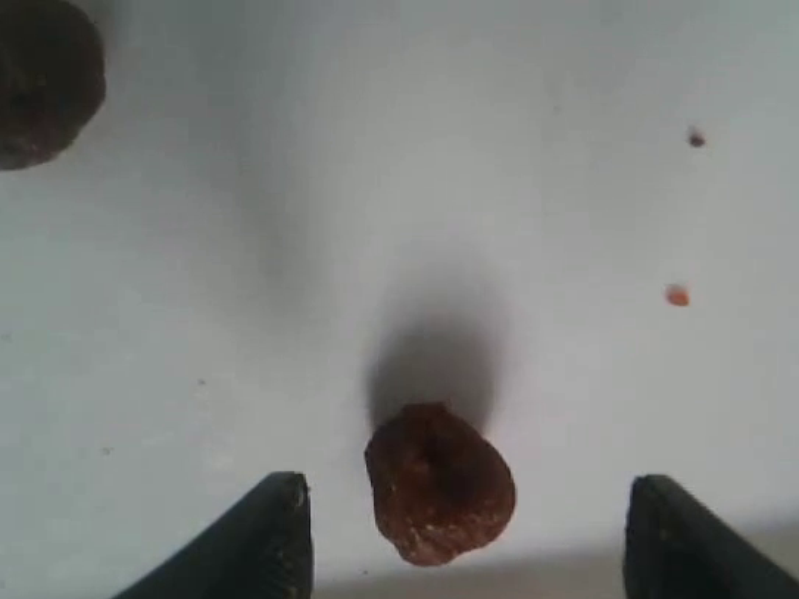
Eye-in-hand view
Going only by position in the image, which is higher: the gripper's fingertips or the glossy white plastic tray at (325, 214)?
The glossy white plastic tray at (325, 214) is higher in the image.
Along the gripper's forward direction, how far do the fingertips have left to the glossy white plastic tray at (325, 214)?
Around 1.5 in to go.
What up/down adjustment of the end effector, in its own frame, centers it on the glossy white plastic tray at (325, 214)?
You'd move 1.7 in up.
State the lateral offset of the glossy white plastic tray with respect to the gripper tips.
It's 1.0 in to the left.
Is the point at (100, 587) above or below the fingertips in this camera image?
In the camera image, the point at (100, 587) is below the fingertips.
